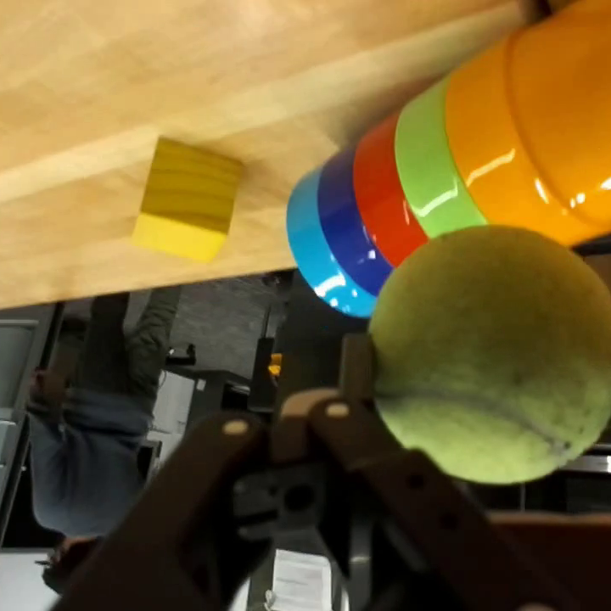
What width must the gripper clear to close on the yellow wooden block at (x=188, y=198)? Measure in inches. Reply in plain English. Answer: Just about 2.0 inches.
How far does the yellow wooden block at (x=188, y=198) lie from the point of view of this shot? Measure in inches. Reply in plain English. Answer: Looks like 14.2 inches.
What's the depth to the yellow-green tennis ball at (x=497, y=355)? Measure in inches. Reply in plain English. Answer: Estimated at 5.2 inches.
